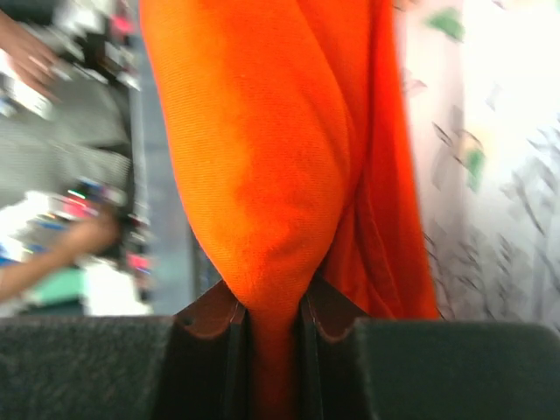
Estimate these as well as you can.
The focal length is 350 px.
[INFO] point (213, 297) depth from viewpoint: 92 millimetres
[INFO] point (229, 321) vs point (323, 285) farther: point (323, 285)
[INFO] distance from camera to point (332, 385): 53 millimetres
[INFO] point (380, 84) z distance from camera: 112 millimetres
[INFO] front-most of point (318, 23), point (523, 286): point (523, 286)
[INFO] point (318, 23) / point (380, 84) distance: 28 millimetres
